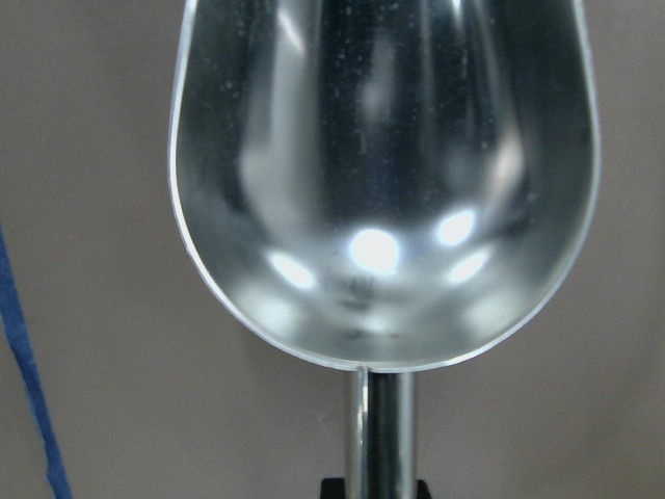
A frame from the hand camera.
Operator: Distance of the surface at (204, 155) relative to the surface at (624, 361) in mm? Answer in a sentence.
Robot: In the real scene, the surface at (624, 361) and the surface at (204, 155) are separated by 192 mm, point to point.
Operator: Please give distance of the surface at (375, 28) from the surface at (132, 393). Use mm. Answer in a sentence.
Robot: The real-world distance between the surface at (375, 28) and the surface at (132, 393) is approximately 174 mm.
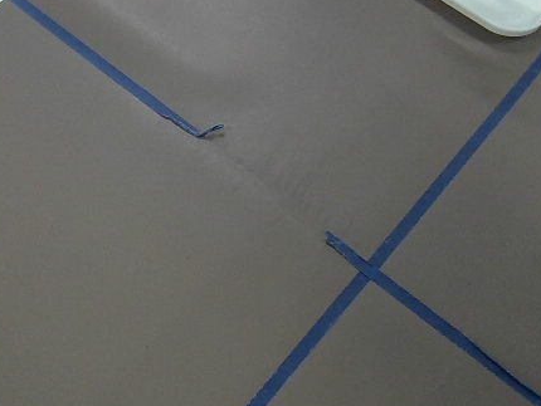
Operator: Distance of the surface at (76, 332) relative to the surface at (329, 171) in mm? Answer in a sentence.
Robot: In the real scene, the surface at (329, 171) and the surface at (76, 332) are separated by 219 mm, point to point.
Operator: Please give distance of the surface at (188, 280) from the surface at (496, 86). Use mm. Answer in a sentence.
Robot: The real-world distance between the surface at (188, 280) and the surface at (496, 86) is approximately 298 mm.
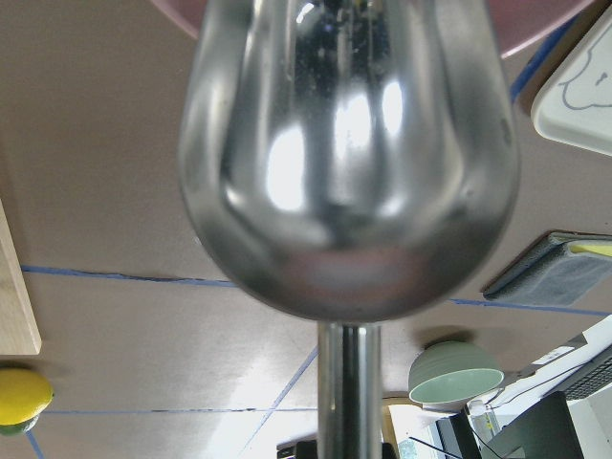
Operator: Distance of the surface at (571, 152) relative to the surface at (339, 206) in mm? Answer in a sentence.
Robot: In the real scene, the surface at (339, 206) and the surface at (571, 152) are separated by 350 mm, point to point.
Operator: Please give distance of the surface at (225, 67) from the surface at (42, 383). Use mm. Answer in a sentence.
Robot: The real-world distance between the surface at (225, 67) and the surface at (42, 383) is approximately 593 mm.
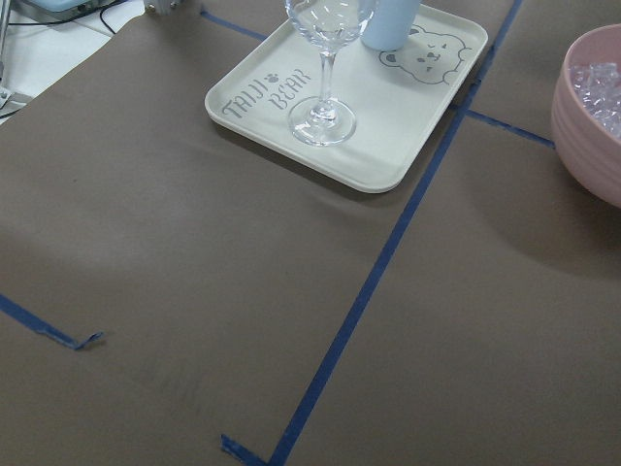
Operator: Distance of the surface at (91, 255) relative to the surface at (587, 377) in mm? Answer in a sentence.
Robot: In the real scene, the surface at (587, 377) and the surface at (91, 255) are separated by 402 mm, point to point.
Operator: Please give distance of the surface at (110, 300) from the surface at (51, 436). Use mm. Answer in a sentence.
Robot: The real-world distance between the surface at (110, 300) and the surface at (51, 436) is approximately 101 mm.
